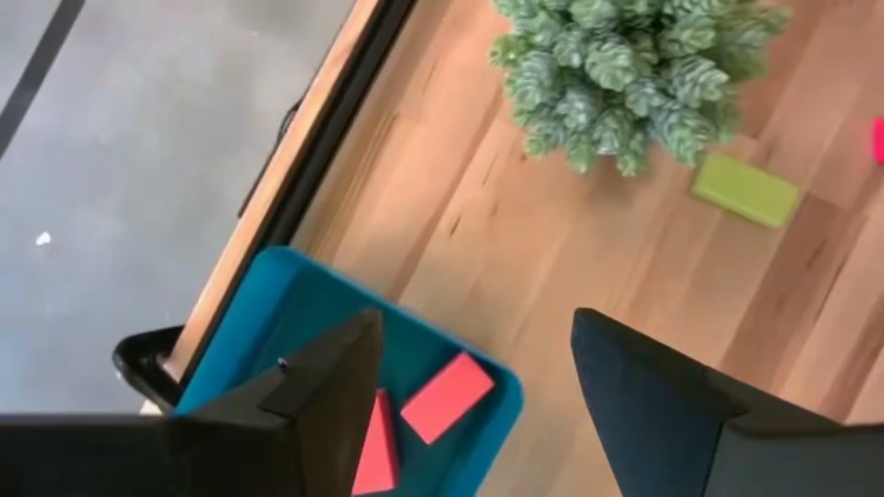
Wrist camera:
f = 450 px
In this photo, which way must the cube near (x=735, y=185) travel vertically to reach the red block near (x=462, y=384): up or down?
Down.
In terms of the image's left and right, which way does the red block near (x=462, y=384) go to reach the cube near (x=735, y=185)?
Right.
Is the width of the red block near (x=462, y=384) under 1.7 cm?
Nope.
